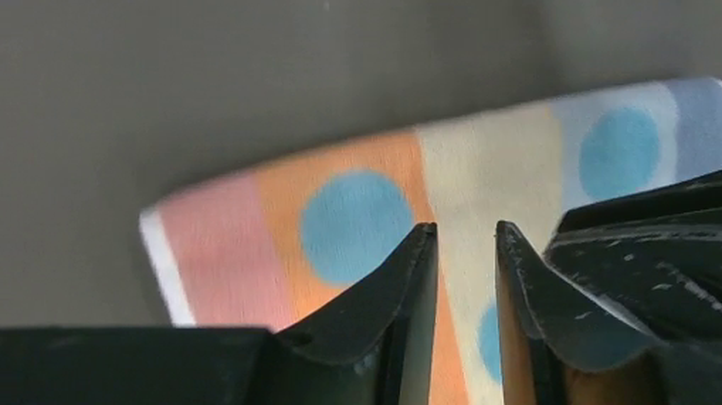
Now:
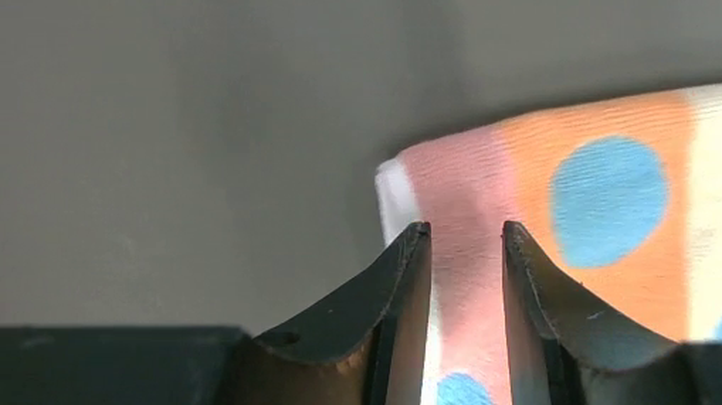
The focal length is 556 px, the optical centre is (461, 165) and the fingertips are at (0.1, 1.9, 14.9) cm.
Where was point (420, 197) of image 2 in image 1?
[183, 235]
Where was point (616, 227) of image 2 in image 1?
[360, 248]
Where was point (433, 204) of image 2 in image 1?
[194, 241]
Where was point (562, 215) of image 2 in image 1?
[309, 243]
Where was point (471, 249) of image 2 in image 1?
[229, 280]
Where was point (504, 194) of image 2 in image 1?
[257, 228]
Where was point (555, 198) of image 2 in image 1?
[302, 228]
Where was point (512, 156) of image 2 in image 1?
[264, 194]
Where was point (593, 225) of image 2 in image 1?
[338, 249]
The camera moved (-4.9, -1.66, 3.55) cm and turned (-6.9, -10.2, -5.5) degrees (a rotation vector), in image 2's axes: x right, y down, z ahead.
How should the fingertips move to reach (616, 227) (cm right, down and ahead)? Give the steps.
In image 1: (360, 248)
Lens distortion: small
With the camera's turn undone = (360, 248) rotated by (6.9, 10.2, 5.5) degrees = (456, 174)
Parallax in x = 456 − 616 = -160 px
Pixels from centre = 456 − 461 = -5 px
Depth = (focal length × move right − pixels from centre × move ahead) ÷ parallax = (556 × (-4.9) − (-5) × 3.55) ÷ (-160) = (-2724.4 − (-17.75)) ÷ (-160) = -2706.65 ÷ (-160) = 16.9 cm
Right of the camera = (x − centre x) × depth ÷ focal length = (616 − 461) × 16.9 ÷ 556 = 4.7 cm
Down from the camera = (y − centre y) × depth ÷ focal length = (227 − 165) × 16.9 ÷ 556 = 1.9 cm
From the fingertips = (right, down, depth) − fingertips = (4.7, 1.9, 16.9) − (0.1, 1.9, 14.9) = (4.6, 0.0, 2.0) cm
Would the fingertips close on that exact spot? maybe
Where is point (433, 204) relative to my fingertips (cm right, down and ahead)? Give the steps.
In image 1: (194, 241)
Lens distortion: small
With the camera's turn undone = (194, 241) rotated by (6.9, 10.2, 5.5) degrees = (306, 151)
Parallax in x = 306 − 433 = -127 px
Pixels from centre = 306 − 461 = -155 px
Depth = (focal length × move right − pixels from centre × move ahead) ÷ parallax = (556 × (-4.9) − (-155) × 3.55) ÷ (-127) = (-2724.4 − (-550.25)) ÷ (-127) = -2174.15 ÷ (-127) = 17.1 cm
Right of the camera = (x − centre x) × depth ÷ focal length = (433 − 461) × 17.1 ÷ 556 = -0.9 cm
Down from the camera = (y − centre y) × depth ÷ focal length = (204 − 165) × 17.1 ÷ 556 = 1.2 cm
From the fingertips = (right, down, depth) − fingertips = (-0.9, 1.2, 17.1) − (0.1, 1.9, 14.9) = (-1.0, -0.7, 2.2) cm
Would the fingertips close on that exact spot? no
